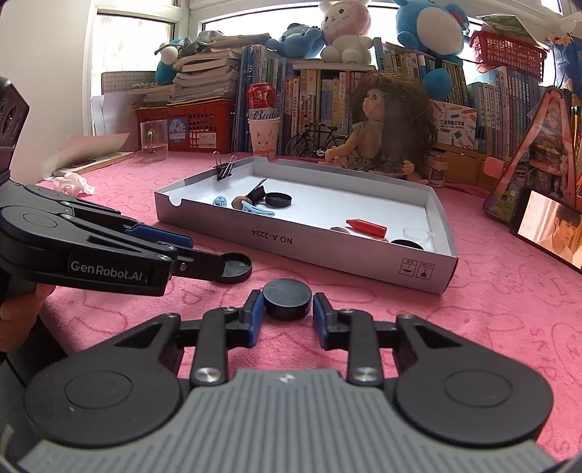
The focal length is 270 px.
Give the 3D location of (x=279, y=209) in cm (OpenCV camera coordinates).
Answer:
(-1.0, -2.8, 32.8)

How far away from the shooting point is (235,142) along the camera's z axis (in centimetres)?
69.7

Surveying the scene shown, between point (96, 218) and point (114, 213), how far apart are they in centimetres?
1.8

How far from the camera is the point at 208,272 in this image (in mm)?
176

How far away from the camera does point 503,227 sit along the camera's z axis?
1.077 ft

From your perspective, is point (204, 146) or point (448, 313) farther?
point (204, 146)

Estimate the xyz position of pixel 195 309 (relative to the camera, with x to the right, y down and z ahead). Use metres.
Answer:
(-0.061, 0.052, 0.169)

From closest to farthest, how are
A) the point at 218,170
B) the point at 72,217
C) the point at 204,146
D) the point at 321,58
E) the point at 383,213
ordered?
the point at 72,217
the point at 383,213
the point at 218,170
the point at 321,58
the point at 204,146

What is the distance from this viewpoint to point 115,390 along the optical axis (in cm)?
4.4

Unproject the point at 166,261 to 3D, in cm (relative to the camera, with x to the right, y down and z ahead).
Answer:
(-5.6, 1.3, 11.6)

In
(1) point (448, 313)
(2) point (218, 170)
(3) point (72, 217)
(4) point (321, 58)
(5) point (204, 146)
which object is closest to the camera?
(3) point (72, 217)

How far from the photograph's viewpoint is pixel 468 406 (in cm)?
3.9

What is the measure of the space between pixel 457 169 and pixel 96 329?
2.139 feet

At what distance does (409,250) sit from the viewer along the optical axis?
186mm

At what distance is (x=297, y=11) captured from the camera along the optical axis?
673 millimetres

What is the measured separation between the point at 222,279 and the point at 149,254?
0.086 m

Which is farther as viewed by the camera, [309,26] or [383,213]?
[309,26]

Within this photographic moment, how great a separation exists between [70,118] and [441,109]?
0.966 m

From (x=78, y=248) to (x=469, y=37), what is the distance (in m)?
0.855

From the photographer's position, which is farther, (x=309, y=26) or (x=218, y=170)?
(x=309, y=26)

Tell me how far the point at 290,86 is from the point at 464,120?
1.404ft

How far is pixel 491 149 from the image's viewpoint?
0.466 metres

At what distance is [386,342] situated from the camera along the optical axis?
89 millimetres
